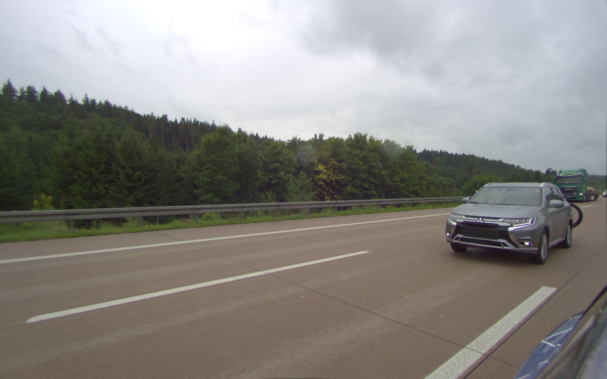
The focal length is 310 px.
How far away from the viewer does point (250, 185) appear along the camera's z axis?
47471 millimetres

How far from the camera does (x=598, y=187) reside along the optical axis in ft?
148

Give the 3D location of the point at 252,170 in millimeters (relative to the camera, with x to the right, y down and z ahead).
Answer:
(-7094, -2271, 47586)

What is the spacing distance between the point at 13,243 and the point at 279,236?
701cm

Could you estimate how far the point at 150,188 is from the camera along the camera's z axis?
41022mm

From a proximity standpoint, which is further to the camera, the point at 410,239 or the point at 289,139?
the point at 289,139

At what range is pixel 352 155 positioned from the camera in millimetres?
60181

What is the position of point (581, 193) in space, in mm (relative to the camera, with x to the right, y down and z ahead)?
(31976, 795, 35627)

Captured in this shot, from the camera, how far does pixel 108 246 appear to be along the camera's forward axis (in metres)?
7.77

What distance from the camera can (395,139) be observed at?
7008 cm

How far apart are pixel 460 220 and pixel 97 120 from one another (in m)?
52.0

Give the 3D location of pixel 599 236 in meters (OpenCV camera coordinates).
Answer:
(9.20, 1.50, 9.62)

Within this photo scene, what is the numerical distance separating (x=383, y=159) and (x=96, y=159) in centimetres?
5090

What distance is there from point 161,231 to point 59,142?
139 feet

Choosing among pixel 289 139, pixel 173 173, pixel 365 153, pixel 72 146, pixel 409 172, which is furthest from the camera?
pixel 409 172

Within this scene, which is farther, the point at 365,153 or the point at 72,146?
the point at 365,153

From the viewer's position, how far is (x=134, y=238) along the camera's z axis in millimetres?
8958

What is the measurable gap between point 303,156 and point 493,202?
1809 inches

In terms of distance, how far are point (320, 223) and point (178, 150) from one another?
184ft

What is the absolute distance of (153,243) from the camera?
8.26m

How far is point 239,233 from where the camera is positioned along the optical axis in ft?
32.9

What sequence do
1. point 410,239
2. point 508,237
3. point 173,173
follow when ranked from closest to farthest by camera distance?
point 508,237
point 410,239
point 173,173
